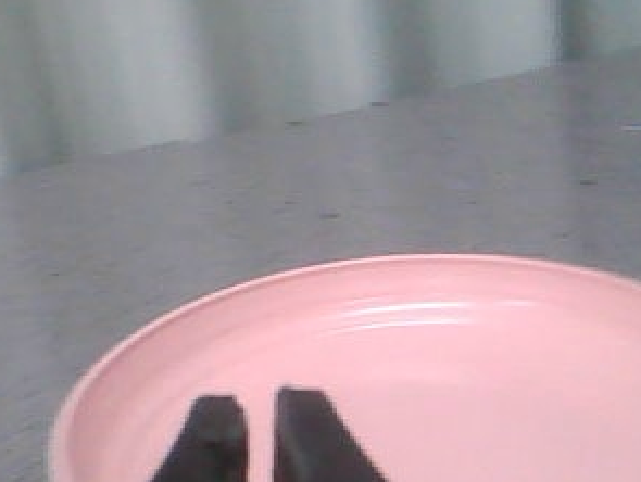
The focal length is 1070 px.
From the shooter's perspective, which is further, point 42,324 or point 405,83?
point 405,83

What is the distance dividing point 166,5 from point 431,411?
0.431 meters

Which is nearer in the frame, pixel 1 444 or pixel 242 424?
pixel 242 424

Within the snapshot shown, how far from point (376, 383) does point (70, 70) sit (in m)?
0.407

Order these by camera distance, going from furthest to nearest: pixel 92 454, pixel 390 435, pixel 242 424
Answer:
pixel 390 435, pixel 92 454, pixel 242 424

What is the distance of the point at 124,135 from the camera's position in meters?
0.718

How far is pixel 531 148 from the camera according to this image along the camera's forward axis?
2.020 feet

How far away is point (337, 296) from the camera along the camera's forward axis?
403mm

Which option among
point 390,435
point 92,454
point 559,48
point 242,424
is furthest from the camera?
point 559,48

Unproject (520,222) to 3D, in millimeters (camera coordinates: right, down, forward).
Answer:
(93, -9, 506)

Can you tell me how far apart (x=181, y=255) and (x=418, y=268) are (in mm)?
146

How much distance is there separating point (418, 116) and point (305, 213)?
0.188 m

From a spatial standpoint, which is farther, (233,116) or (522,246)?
(233,116)

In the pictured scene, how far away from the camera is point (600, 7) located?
2.623 feet

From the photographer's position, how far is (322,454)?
96 millimetres

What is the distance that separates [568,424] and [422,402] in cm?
4.6

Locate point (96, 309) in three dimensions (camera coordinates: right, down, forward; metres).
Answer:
(-0.096, 0.029, 0.455)

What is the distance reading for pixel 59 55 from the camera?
68.5cm

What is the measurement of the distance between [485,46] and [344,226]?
1.008 feet

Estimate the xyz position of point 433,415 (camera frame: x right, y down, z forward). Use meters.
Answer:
(0.036, 0.055, 0.344)

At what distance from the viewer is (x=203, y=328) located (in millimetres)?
378

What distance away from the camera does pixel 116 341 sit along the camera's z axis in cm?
42.4

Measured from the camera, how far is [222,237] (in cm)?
52.4
